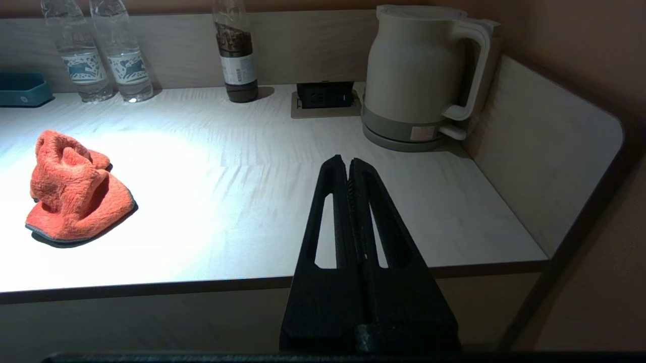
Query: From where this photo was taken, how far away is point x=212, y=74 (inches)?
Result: 28.1
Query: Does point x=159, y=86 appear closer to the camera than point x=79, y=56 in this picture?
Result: no
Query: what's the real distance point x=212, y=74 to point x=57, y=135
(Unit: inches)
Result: 14.7
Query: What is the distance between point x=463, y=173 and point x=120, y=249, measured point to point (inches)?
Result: 17.3
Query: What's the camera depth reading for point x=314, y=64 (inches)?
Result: 28.0
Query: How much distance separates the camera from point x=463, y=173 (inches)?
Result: 18.1
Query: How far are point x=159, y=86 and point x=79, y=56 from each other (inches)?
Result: 5.8
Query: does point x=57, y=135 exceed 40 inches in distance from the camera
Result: no
